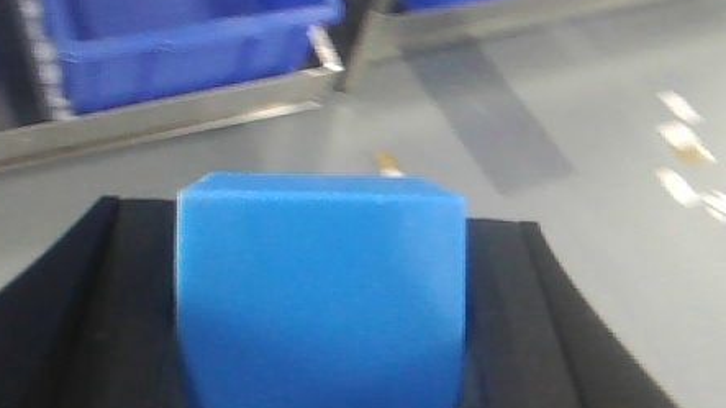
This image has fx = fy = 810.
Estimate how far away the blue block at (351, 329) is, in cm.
9.7
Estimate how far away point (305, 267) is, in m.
0.096
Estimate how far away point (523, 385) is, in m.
0.085
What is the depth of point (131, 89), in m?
1.190
